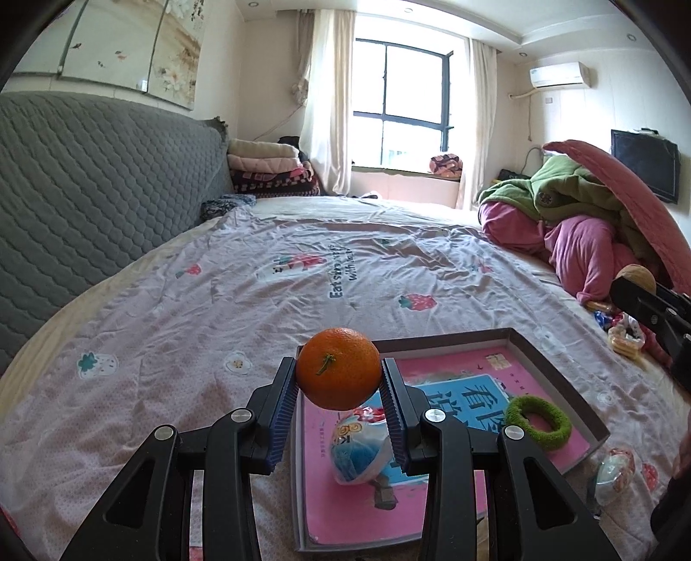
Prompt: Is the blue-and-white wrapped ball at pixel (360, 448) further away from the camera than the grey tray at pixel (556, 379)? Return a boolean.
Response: false

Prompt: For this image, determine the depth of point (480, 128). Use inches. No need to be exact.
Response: Depth: 89 in.

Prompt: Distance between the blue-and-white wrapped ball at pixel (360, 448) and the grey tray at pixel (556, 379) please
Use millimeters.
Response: I get 259 mm.

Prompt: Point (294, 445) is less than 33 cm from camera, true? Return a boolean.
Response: true

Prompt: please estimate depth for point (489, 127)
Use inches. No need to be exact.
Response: Maybe 89 in.

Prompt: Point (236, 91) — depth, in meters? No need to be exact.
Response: It's 1.94 m away.

